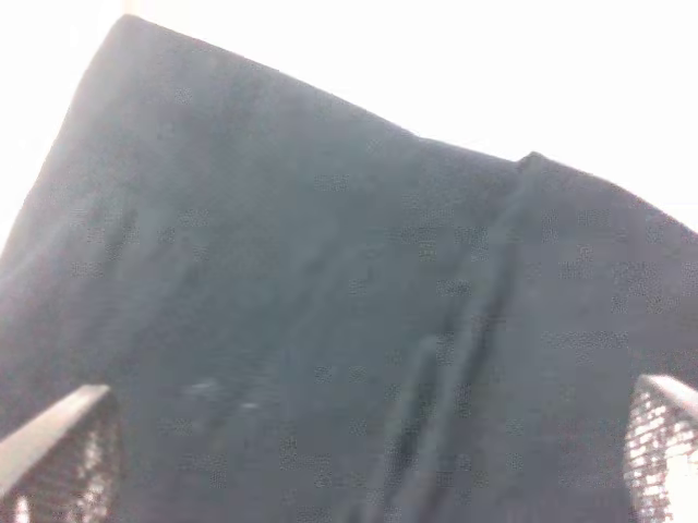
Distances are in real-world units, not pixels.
- pixel (382,213) to pixel (634,119) straight line: 112mm
- depth to pixel (382,213): 286mm
- pixel (637,70) z-depth: 286mm
- pixel (160,259) / pixel (219,84) distance: 87mm
- measured depth of pixel (219,84): 310mm
- pixel (465,145) observed depth: 288mm
